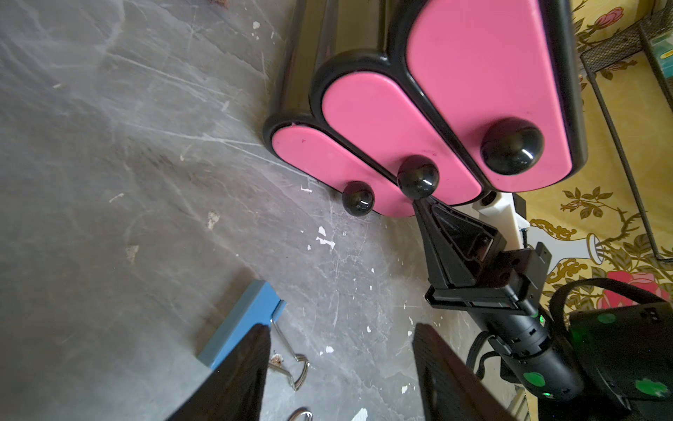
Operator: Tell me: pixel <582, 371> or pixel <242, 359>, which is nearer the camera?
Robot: Pixel <242, 359>.
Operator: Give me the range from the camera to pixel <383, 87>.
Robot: 128 mm.
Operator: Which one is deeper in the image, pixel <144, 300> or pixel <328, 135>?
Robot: Pixel <328, 135>.
